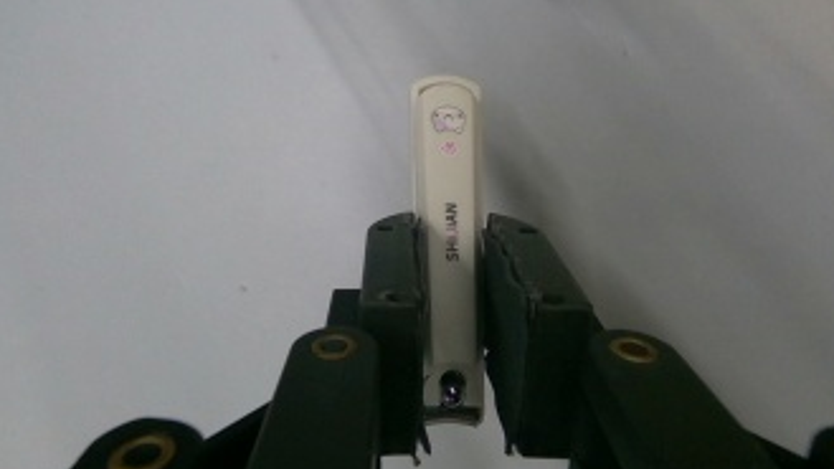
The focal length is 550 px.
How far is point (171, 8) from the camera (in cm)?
18.5
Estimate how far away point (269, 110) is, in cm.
16.8
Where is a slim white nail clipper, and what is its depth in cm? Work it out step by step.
Pixel: (444, 97)
Edges: (445, 77), (449, 419)
Size in the image = √((449 - 445)² + (419 - 77)²) = 342 px
Physical size ≈ 5.6 cm
Distance from the camera = focal length · physical size / size in the image = 550 · 5.6 / 342 = 9.0 cm
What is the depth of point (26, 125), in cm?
18.1
